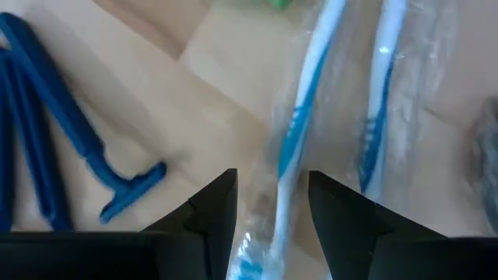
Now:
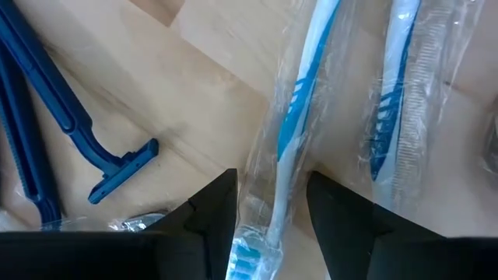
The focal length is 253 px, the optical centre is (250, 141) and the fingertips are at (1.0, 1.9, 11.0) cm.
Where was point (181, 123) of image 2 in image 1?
[188, 147]
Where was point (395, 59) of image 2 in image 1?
[379, 87]
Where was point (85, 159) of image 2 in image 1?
[98, 181]
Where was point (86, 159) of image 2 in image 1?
[99, 182]
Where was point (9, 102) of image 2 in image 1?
[29, 127]
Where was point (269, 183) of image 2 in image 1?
[271, 201]
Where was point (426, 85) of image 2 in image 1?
[406, 110]
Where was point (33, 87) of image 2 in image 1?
[52, 114]
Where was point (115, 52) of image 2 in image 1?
[128, 82]
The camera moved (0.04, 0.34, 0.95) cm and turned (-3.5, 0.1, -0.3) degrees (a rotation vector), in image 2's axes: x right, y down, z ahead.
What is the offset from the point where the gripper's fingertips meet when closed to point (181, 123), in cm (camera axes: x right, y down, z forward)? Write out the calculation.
In image 1: (188, 147)
Lens distortion: small
Corrected for the turn = (188, 147) rotated by (3.5, -0.1, 0.3) degrees = (188, 131)
Shift in y = 131 - 123 = 8 px, too small to triangulate
Depth ≈ 11.5 cm
Right of the camera = (x - centre x) * depth / focal length = (181 - 250) * 11.5 / 253 = -3.1 cm
Down from the camera = (y - centre y) * depth / focal length = (123 - 141) * 11.5 / 253 = -0.8 cm
From the fingertips = (right, down, depth) - fingertips = (-3.1, -0.8, 11.5) - (1.0, 1.9, 11.0) = (-4.1, -2.7, 0.5) cm
Is that point where the fingertips would close? no
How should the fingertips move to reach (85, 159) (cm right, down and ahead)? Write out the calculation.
In image 1: (98, 181)
Lens distortion: small
Corrected for the turn = (98, 181) rotated by (3.5, -0.1, 0.3) degrees = (98, 165)
Shift in x = 98 - 85 = 13 px
Pixels from centre = 98 - 250 = -152 px
Depth = (focal length * move right - pixels from centre * move ahead) / shift = (253 * 0.04 - (-152) * 0.95) / 13 = (10.12 - (-144.4)) / 13 = 154.52 / 13 = 11.9 cm
Right of the camera = (x - centre x) * depth / focal length = (85 - 250) * 11.9 / 253 = -7.8 cm
Down from the camera = (y - centre y) * depth / focal length = (159 - 141) * 11.9 / 253 = 0.8 cm
From the fingertips = (right, down, depth) - fingertips = (-7.8, 0.8, 11.9) - (1.0, 1.9, 11.0) = (-8.8, -1.1, 0.9) cm
Is that point where the fingertips would close? no
